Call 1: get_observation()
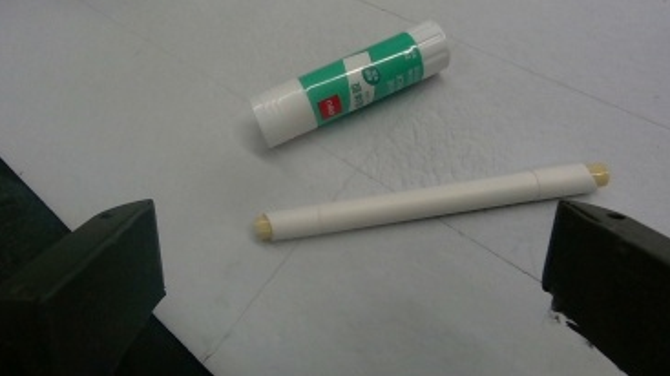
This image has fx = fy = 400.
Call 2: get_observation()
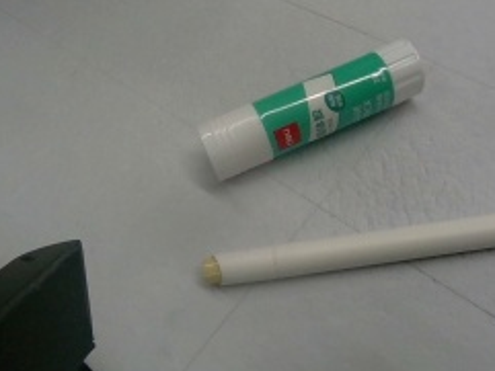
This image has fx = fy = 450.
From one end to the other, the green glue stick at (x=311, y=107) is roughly 9.5 cm.
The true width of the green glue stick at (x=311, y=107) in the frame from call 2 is 2.5 cm.
